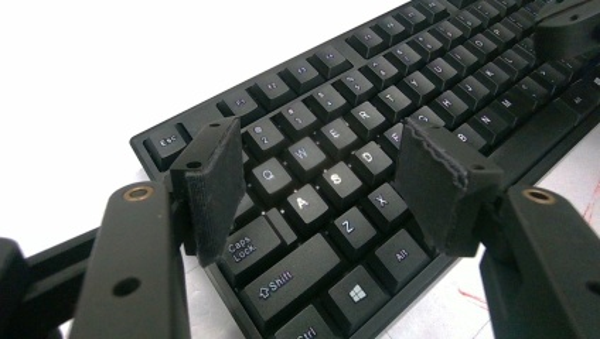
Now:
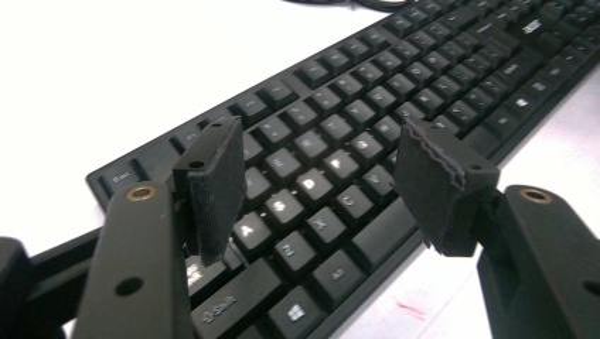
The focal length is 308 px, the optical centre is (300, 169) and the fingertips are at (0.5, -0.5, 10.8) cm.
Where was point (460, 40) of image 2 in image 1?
[510, 22]
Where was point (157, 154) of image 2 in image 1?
[204, 119]
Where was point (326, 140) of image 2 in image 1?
[355, 130]
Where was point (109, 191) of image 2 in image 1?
[154, 156]
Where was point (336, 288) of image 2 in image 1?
[399, 270]
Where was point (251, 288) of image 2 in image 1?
[308, 265]
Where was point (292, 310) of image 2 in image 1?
[353, 290]
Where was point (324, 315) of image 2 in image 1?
[387, 298]
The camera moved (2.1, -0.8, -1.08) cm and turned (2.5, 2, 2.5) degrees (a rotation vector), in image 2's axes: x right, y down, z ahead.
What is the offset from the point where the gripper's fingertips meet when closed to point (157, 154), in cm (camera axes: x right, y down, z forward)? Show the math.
In image 1: (204, 119)
Lens distortion: small
Without the rotation = (204, 119) rotated by (-2.5, -2, -2.5) degrees = (191, 137)
Parallax in x = 191 - 157 = 34 px
Pixels from centre = 191 - 300 = -109 px
Depth = (focal length × move right - pixels from centre × move ahead) / parallax = (308 × 2.1 - (-109) × (-1.08)) / 34 = (646.8 - 117.72) / 34 = 529.08 / 34 = 15.6 cm
Right of the camera = (x - centre x) × depth / focal length = (157 - 300) × 15.6 / 308 = -7.2 cm
Down from the camera = (y - centre y) × depth / focal length = (154 - 169) × 15.6 / 308 = -0.8 cm
Offset = (right, down, depth) - fingertips = (-7.2, -0.8, 15.6) - (0.5, -0.5, 10.8) = (-7.7, -0.3, 4.8) cm
Between the fingers? no
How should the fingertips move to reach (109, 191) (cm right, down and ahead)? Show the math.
In image 1: (154, 156)
Lens distortion: small
Without the rotation = (154, 156) rotated by (-2.5, -2, -2.5) degrees = (141, 176)
Parallax in x = 141 - 109 = 32 px
Pixels from centre = 141 - 300 = -159 px
Depth = (focal length × move right - pixels from centre × move ahead) / parallax = (308 × 2.1 - (-159) × (-1.08)) / 32 = (646.8 - 171.72) / 32 = 475.08 / 32 = 14.8 cm
Right of the camera = (x - centre x) × depth / focal length = (109 - 300) × 14.8 / 308 = -9.2 cm
Down from the camera = (y - centre y) × depth / focal length = (191 - 169) × 14.8 / 308 = 1.1 cm
Offset = (right, down, depth) - fingertips = (-9.2, 1.1, 14.8) - (0.5, -0.5, 10.8) = (-9.7, 1.6, 4.0) cm
Between the fingers? no
